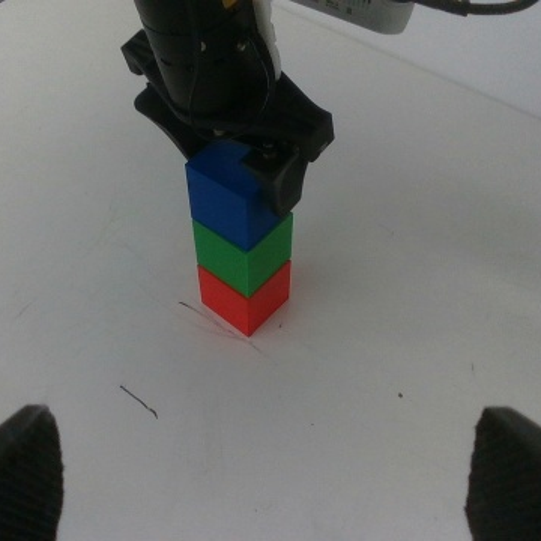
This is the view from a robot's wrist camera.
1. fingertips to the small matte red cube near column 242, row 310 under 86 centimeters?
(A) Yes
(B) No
A
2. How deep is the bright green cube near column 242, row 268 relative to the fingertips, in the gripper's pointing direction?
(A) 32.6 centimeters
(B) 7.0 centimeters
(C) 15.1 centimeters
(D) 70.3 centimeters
A
